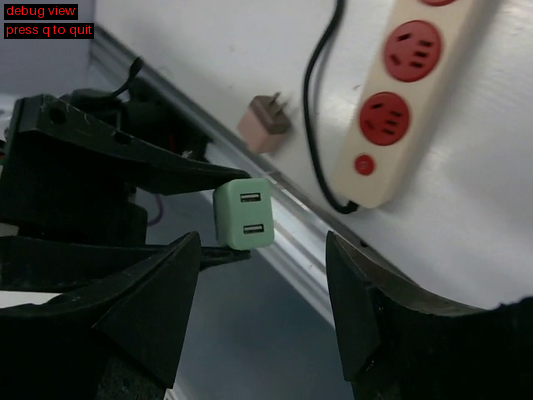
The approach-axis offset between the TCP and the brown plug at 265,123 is 0.173m.
